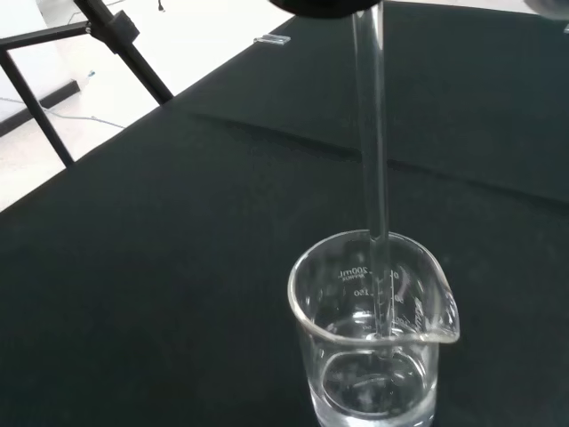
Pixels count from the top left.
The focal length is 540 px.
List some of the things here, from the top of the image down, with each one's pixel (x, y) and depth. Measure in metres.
black metal tripod: [117, 31]; 0.584 m
clear glass beaker: [357, 376]; 0.263 m

